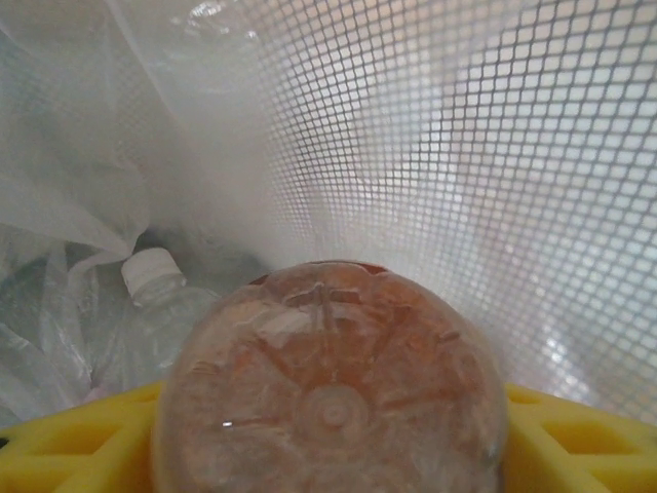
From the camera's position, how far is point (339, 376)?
0.07 metres

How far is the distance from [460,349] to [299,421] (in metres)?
0.03

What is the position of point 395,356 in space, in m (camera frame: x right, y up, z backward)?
(0.012, -0.019, -0.071)

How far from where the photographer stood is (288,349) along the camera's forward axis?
2.79 inches

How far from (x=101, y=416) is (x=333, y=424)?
42 millimetres

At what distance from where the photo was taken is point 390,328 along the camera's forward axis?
74 mm

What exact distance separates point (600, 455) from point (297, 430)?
0.05 metres

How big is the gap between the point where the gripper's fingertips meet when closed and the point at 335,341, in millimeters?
28

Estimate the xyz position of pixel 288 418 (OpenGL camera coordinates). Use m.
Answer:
(-0.006, -0.027, -0.066)

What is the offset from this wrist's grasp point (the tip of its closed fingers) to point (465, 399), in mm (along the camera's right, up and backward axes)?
(22, 9, 26)

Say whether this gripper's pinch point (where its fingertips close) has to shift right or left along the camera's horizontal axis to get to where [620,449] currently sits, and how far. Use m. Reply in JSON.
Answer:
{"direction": "right", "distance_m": 0.046}

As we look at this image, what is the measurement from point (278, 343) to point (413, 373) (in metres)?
0.02

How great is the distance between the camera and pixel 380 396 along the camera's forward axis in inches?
2.66

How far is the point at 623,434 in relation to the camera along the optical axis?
0.218 feet

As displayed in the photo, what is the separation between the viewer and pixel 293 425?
0.213 ft

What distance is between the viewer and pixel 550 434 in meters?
0.07

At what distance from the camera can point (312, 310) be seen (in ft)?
0.25

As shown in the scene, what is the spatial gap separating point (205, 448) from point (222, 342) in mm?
17

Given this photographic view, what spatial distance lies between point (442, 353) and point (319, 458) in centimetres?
2.7

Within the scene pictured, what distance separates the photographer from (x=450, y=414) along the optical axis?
0.217 ft

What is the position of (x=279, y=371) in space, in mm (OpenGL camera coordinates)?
(-8, -21, -69)
